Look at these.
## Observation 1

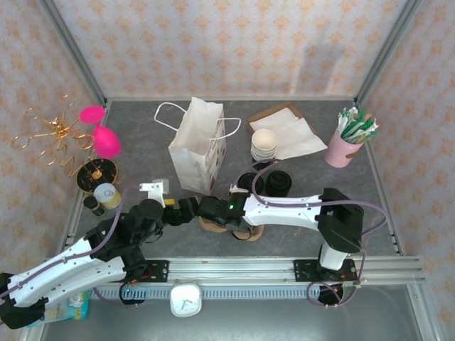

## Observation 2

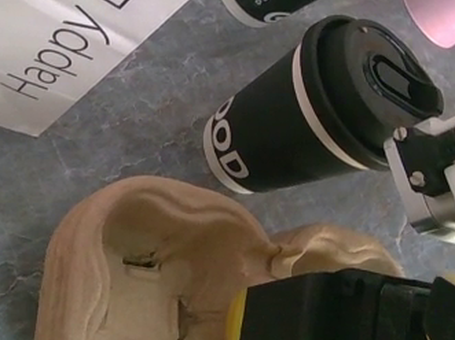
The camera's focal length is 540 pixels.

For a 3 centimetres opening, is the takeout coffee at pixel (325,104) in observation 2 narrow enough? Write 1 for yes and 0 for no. 0
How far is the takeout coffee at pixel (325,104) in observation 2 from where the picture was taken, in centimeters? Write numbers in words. twenty-six centimetres
